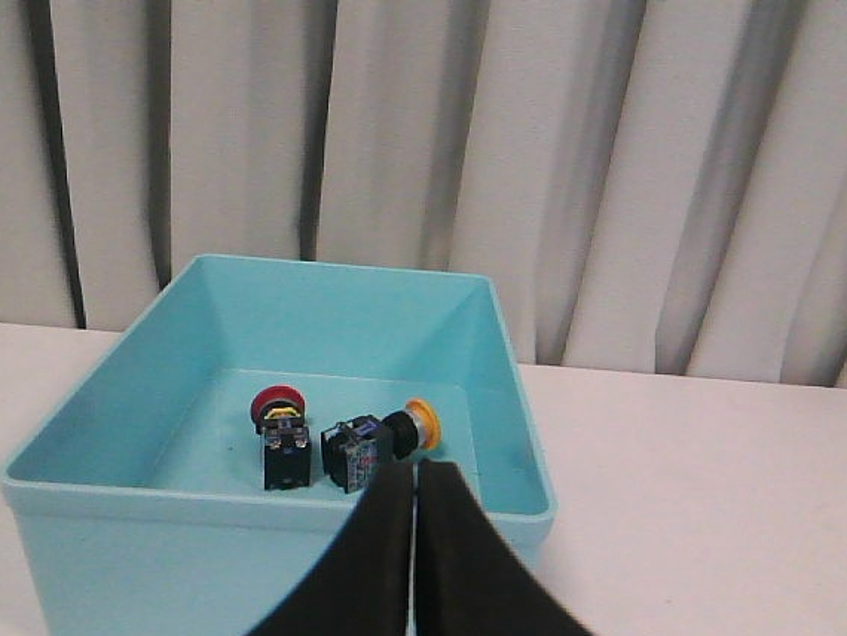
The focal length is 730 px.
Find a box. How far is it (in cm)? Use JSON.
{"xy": [161, 550], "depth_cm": 31.3}
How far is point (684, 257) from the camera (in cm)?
64.3
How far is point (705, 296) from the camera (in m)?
0.664
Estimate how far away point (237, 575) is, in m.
0.320
